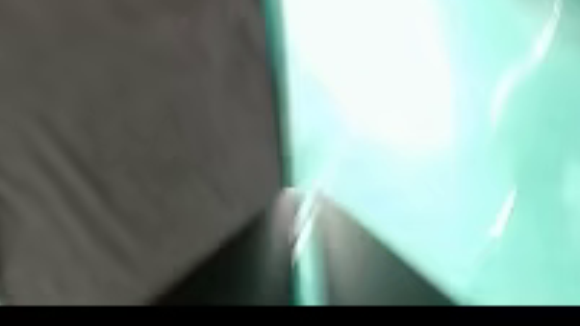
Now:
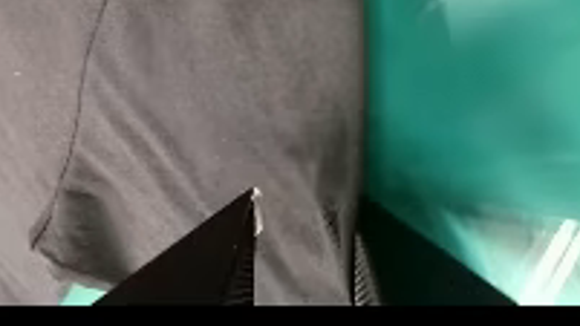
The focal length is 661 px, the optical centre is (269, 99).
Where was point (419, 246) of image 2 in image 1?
on the gripper
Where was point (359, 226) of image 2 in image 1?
on the gripper
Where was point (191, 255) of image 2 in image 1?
on the gripper
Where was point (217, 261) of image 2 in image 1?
on the gripper
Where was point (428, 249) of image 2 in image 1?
on the gripper
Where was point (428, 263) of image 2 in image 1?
on the gripper
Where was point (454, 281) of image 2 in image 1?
on the gripper
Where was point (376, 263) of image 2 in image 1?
on the gripper
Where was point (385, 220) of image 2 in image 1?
on the gripper
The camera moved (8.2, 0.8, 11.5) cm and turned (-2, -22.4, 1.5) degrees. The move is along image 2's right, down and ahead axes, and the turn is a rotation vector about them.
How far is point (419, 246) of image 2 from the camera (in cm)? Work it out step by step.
In image 1: it moves with the camera, so can't triangulate
Estimated depth ≈ 12.8 cm
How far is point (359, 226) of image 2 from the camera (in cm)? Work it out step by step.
In image 1: it moves with the camera, so can't triangulate
Estimated depth ≈ 14.8 cm
